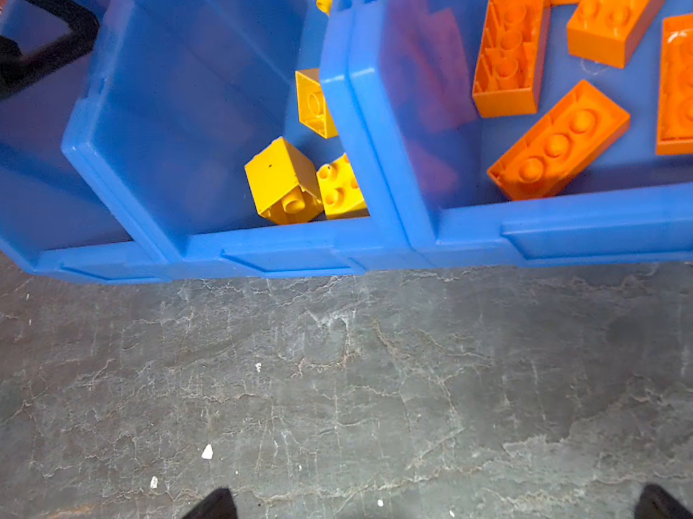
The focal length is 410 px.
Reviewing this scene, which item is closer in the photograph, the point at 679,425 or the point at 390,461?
the point at 679,425

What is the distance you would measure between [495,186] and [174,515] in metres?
0.271

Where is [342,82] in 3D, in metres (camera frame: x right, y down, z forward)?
(0.000, -0.054, 0.140)

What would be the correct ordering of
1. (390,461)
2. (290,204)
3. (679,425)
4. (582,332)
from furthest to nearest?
(290,204) → (390,461) → (582,332) → (679,425)

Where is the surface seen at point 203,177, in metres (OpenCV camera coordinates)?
(-0.081, -0.046, 0.271)

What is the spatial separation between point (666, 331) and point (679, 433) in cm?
3.9

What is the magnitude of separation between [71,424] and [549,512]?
14.12 inches

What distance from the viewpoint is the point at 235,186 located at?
0.287 metres

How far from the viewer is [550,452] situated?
16.5 centimetres

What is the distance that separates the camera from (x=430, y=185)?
16.2cm

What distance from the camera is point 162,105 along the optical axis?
255 millimetres

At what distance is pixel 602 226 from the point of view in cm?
13.1

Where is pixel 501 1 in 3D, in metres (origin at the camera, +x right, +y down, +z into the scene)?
(0.087, -0.135, 0.221)

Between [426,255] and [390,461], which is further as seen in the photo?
[390,461]

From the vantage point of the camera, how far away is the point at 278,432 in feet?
0.825

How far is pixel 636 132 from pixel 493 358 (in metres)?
0.126

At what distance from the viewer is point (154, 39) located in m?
0.254

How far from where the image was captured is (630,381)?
0.508 ft

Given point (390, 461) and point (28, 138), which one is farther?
point (28, 138)

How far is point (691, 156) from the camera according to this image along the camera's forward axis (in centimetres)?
16.1

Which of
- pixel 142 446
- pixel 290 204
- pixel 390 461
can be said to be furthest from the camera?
pixel 142 446

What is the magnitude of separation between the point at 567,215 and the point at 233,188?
211 mm

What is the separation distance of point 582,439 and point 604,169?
4.75 inches
